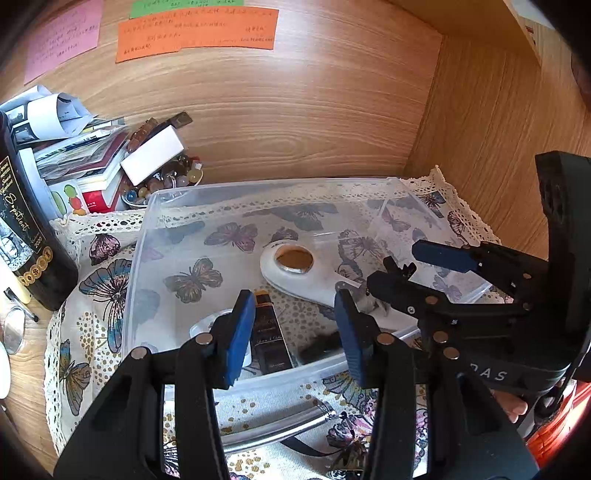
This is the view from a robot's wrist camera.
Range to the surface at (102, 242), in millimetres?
~178 millimetres
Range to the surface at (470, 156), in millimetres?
~283 millimetres
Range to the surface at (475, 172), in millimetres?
~283 millimetres
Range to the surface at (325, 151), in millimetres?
~358 millimetres
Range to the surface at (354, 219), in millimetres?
~290 millimetres
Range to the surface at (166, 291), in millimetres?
~175 millimetres
